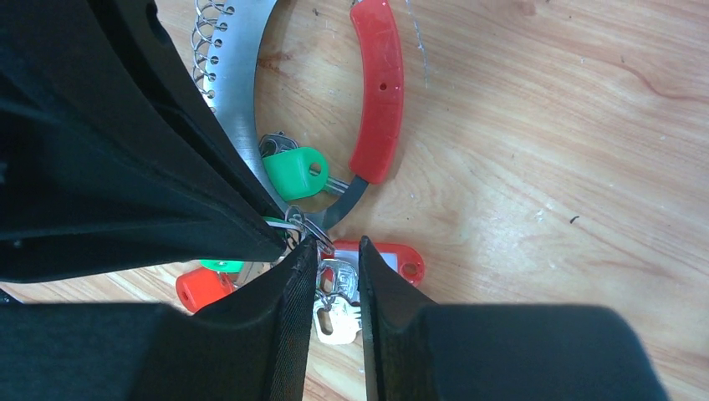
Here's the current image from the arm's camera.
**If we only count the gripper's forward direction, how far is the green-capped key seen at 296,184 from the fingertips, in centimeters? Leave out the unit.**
2.8

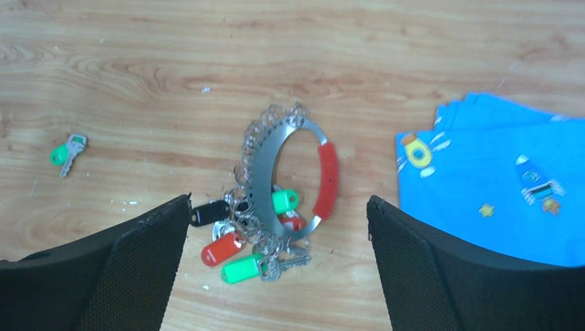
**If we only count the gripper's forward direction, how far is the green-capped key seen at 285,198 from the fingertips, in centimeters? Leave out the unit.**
8.6

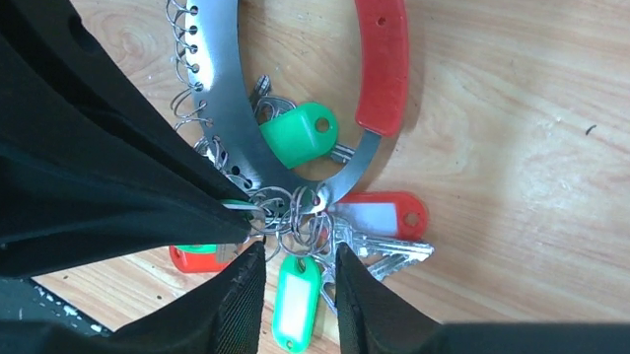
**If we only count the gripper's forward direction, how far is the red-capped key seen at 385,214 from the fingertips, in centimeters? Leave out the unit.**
2.5

